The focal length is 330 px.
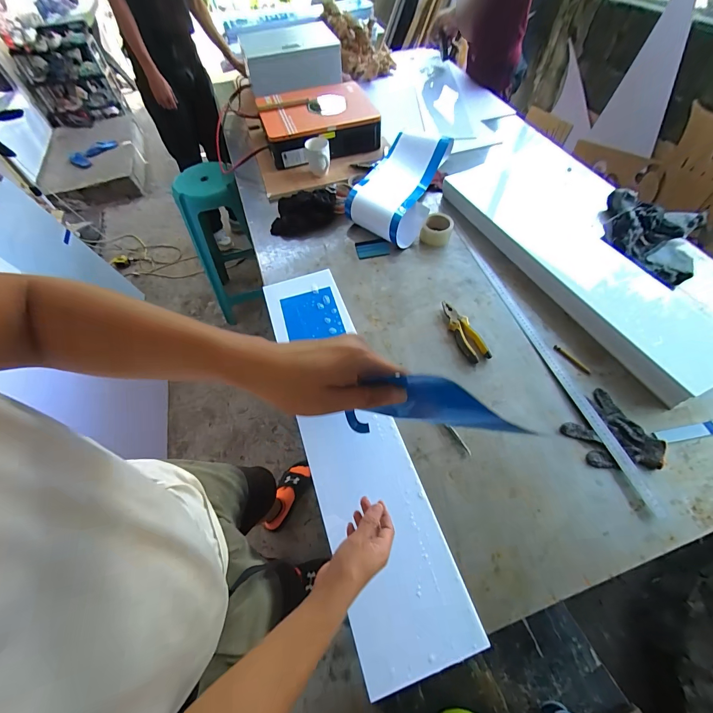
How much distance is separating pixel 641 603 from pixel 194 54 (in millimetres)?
2796

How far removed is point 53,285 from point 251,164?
1.127 m

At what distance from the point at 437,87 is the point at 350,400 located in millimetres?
2066

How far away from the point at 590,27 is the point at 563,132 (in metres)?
0.419

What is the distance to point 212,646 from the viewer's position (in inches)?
15.79

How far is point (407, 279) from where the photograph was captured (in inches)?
37.09

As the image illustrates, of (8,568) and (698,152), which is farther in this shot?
(698,152)

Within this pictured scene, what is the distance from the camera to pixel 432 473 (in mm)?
667

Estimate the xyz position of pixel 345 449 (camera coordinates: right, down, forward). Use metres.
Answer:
(-0.024, 0.198, 0.703)

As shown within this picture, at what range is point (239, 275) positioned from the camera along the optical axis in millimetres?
2075

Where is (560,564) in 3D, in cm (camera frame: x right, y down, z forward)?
(35.2, 36.0, 57.4)

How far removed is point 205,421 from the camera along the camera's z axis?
4.965 feet

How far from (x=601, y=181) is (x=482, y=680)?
82.22 inches

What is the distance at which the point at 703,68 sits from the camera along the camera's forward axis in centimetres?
128.2

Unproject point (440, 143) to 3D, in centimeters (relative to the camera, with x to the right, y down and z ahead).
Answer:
(29.7, -75.4, 117.2)

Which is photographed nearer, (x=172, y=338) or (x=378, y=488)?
(x=172, y=338)

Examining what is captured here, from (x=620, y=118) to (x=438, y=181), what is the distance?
3.842 ft

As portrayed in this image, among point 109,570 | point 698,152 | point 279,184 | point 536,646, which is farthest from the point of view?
point 698,152

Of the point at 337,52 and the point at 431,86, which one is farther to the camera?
the point at 431,86

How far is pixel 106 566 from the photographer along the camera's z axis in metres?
0.277

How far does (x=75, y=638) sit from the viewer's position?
0.235 meters

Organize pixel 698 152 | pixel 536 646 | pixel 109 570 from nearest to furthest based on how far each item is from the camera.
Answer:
pixel 109 570
pixel 536 646
pixel 698 152

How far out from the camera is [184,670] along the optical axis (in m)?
0.343
